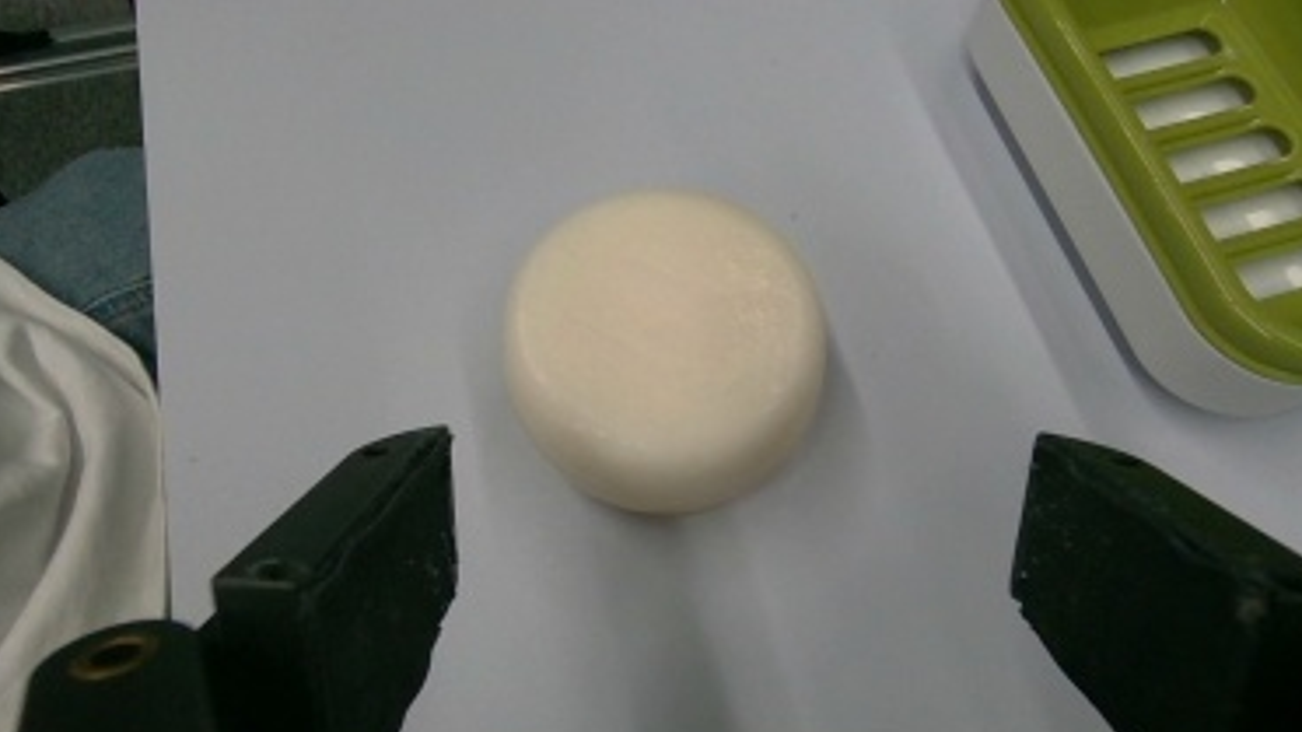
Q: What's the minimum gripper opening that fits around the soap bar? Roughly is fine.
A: 6 cm.
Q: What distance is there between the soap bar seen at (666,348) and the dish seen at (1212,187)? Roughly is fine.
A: 15 cm.
